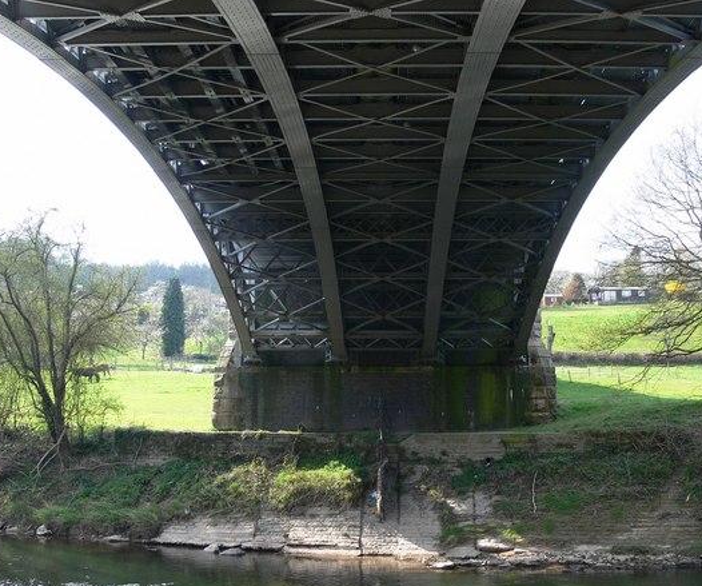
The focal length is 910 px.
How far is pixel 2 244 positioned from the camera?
2525 centimetres

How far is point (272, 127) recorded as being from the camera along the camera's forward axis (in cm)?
1836

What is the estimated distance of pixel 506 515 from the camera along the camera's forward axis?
69.5 feet

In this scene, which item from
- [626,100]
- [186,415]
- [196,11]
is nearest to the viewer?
[196,11]

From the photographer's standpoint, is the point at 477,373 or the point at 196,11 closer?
the point at 196,11

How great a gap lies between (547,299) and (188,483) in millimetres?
57683

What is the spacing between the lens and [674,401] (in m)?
24.3

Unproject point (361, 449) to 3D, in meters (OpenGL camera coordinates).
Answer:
(0.27, -4.13, -23.90)

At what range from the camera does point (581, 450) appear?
2251 cm

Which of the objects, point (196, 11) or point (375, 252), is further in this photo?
point (375, 252)

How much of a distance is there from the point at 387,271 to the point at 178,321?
1612 inches

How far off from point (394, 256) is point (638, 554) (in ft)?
31.6

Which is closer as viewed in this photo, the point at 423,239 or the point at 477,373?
the point at 423,239

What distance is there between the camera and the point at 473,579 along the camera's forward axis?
18.2 metres

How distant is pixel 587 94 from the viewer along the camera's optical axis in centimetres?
1527

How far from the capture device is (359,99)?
56.1 ft

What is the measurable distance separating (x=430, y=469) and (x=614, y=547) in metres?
5.30

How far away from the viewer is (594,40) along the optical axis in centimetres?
1323

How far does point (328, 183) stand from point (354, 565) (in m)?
8.41

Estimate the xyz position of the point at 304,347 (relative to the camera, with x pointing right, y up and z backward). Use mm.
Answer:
(-1314, -1565, -25891)

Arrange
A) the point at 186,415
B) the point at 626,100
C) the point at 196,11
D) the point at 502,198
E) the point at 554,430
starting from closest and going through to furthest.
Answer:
1. the point at 196,11
2. the point at 626,100
3. the point at 502,198
4. the point at 554,430
5. the point at 186,415

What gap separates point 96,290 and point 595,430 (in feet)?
46.9

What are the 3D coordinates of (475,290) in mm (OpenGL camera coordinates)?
(3526, 74, -25546)
